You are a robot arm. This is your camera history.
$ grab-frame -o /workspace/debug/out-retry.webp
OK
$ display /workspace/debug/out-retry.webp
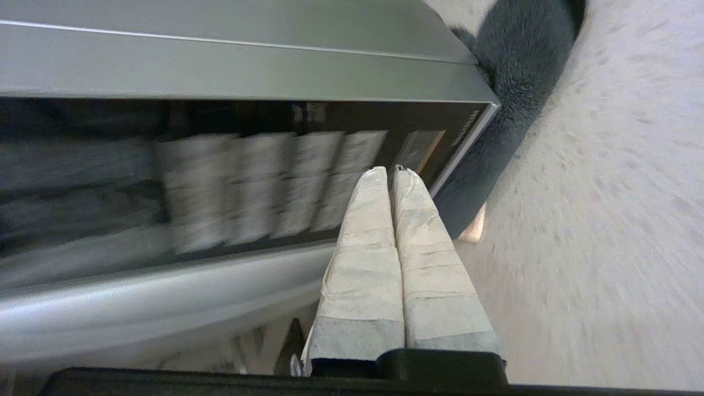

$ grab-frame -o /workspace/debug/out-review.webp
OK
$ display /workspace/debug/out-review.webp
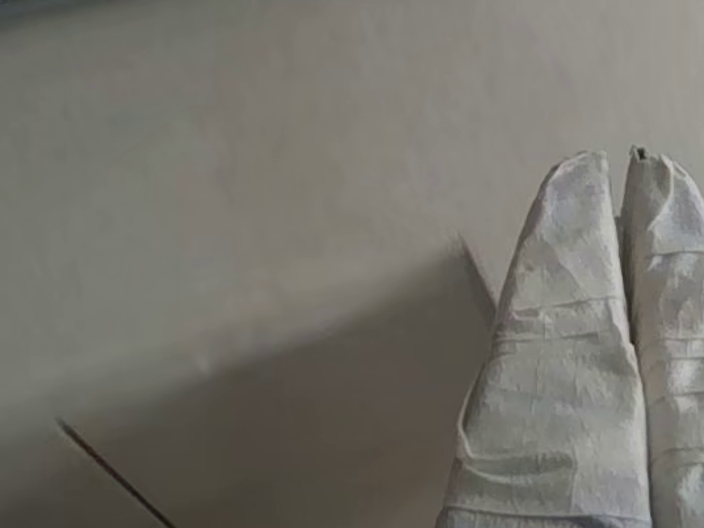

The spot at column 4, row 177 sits 511 mm from the camera.
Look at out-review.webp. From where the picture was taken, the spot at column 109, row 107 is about 529 mm away.
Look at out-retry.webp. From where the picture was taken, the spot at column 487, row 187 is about 205 mm away.
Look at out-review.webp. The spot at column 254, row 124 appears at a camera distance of 512 mm.
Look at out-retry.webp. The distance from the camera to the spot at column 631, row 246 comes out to 146 mm.
